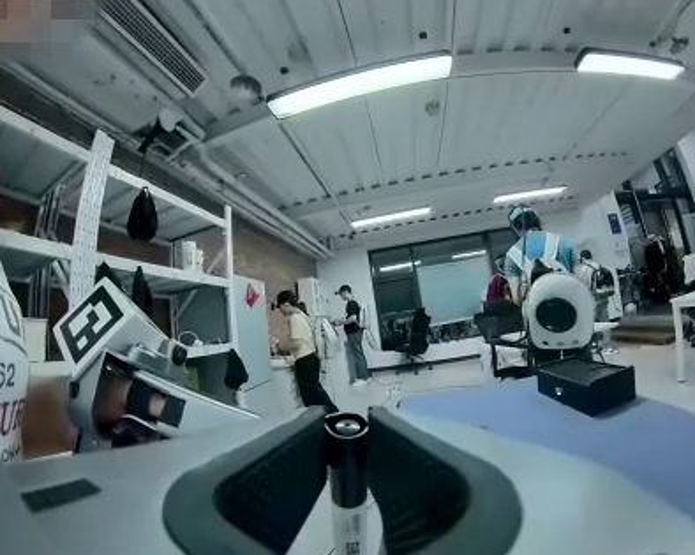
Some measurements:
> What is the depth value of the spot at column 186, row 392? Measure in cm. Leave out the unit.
15
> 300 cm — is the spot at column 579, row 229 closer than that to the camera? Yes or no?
No
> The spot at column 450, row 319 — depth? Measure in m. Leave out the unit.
4.22
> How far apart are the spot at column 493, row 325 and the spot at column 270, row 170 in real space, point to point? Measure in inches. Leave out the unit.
120
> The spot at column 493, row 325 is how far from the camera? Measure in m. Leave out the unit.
2.63
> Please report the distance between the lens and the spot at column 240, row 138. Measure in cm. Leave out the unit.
227
